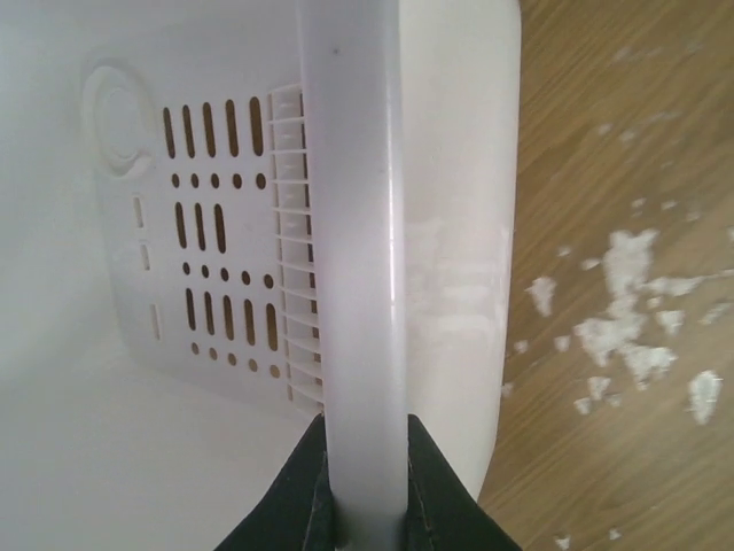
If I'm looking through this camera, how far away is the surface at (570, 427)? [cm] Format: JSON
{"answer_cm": 31.6}
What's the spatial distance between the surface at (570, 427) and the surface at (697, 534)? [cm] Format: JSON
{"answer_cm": 10.7}
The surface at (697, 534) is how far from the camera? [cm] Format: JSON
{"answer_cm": 30.4}
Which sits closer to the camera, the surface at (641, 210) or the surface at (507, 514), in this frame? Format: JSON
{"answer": "surface at (641, 210)"}
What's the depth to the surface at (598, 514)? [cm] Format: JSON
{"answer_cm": 31.9}
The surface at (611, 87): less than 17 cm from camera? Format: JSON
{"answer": false}
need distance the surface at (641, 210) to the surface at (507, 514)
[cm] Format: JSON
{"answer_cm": 23.7}
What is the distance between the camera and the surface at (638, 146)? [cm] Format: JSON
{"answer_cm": 28.3}
